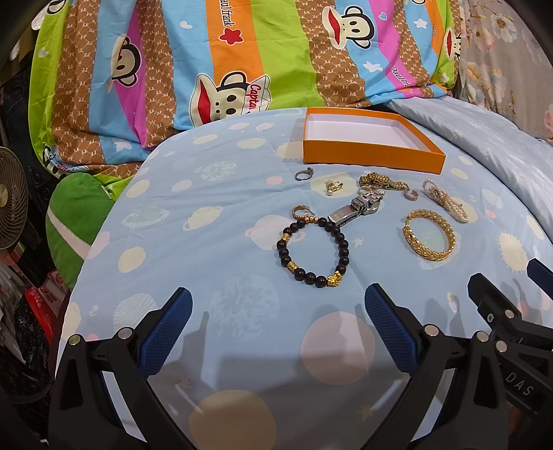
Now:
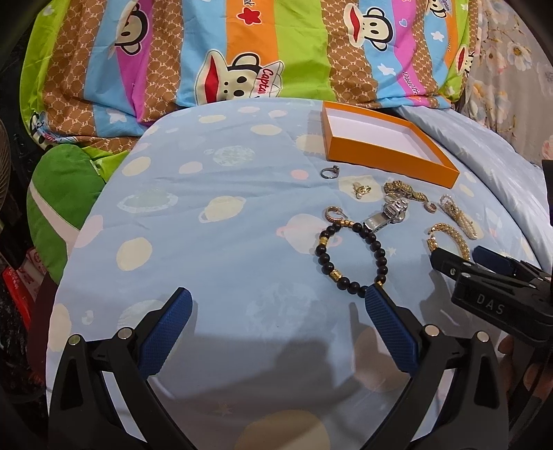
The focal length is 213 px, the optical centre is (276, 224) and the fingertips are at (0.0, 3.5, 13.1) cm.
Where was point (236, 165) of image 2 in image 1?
[219, 179]
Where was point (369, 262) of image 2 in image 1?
[331, 254]
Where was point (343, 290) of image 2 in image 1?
[299, 281]
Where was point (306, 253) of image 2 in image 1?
[269, 249]
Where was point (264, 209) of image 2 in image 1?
[237, 214]
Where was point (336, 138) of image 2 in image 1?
[310, 141]
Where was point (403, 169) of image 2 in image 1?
[385, 161]
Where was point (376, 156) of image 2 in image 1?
[355, 152]
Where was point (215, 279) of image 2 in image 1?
[189, 275]
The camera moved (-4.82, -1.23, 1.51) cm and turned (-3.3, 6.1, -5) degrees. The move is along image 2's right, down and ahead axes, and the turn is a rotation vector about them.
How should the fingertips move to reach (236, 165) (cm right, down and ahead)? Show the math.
Match in image 1: (219, 179)
Lens distortion: small
With the camera's turn undone = (219, 179) rotated by (3.3, -6.1, 5) degrees = (198, 158)
Shift in x = 198 - 236 = -38 px
Pixels from centre = 198 - 276 = -78 px
Depth = (focal length · move right - pixels from centre · move ahead) / shift = (213 · (-4.82) - (-78) · 1.51) / (-38) = (-1026.66 - (-117.78)) / (-38) = -908.88 / (-38) = 23.9 cm
Right of the camera ≈ -4.6 cm
Down from the camera ≈ -6.9 cm
Offset = (right, down, depth) - fingertips = (-4.6, -6.9, 23.9) - (0.0, 3.5, 13.1) = (-4.6, -10.4, 10.8) cm
If I closed now, would that point be between the fingertips? no
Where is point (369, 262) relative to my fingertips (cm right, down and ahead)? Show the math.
Match in image 1: (331, 254)
Lens distortion: too large to triangulate
Depth ≈ 15.2 cm
Right of the camera ≈ 7.2 cm
Down from the camera ≈ 2.9 cm
Offset = (right, down, depth) - fingertips = (7.2, 2.9, 15.2) - (0.0, 3.5, 13.1) = (7.2, -0.6, 2.1) cm
If I closed now, would that point be between the fingertips? no
